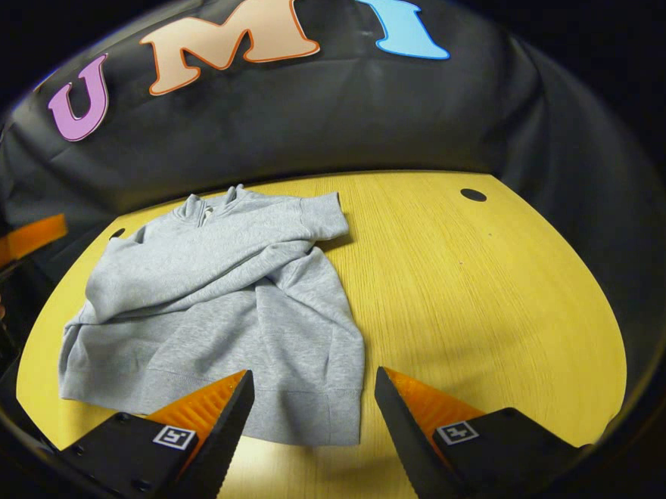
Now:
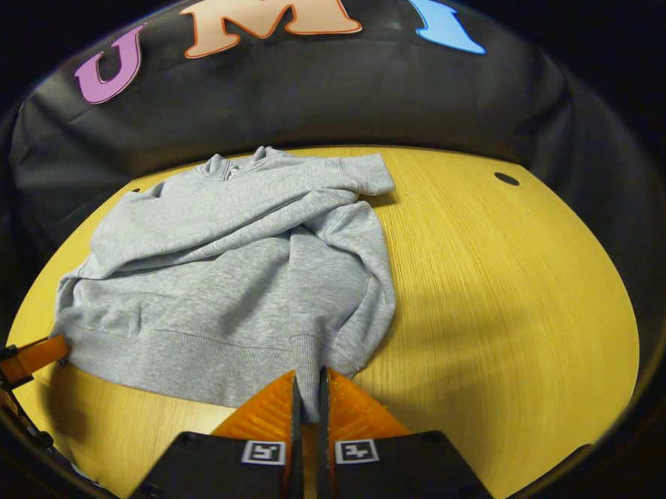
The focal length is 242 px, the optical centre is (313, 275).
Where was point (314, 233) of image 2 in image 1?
[275, 284]
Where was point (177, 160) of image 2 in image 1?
[157, 198]
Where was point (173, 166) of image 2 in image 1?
[155, 204]
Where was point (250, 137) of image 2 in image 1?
[223, 173]
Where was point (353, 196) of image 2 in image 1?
[307, 246]
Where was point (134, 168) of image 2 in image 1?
[118, 205]
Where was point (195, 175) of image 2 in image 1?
[173, 218]
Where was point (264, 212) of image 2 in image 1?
[228, 268]
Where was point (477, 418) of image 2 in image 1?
hidden
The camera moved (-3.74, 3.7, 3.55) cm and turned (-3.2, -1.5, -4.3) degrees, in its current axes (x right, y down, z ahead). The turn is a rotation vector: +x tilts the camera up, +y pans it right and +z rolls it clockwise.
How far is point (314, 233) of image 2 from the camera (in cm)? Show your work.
Match in image 1: (275, 284)
Lens distortion: too large to triangulate
Depth by eye ≈ 22.3 cm
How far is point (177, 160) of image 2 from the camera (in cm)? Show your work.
Match in image 1: (157, 198)
Lens distortion: too large to triangulate
Depth by eye ≈ 47.0 cm
